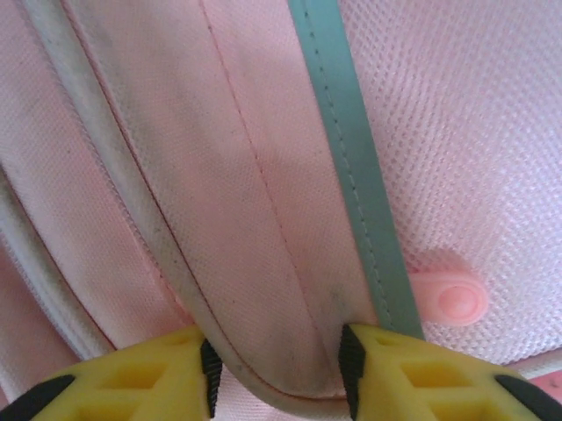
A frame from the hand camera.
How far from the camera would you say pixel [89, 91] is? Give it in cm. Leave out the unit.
6.9

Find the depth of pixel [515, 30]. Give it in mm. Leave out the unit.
72

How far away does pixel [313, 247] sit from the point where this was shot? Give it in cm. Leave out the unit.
8.7

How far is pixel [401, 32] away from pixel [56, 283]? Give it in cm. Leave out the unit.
10.4

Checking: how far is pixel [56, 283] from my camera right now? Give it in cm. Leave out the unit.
9.2

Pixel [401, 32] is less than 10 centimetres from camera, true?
Yes.

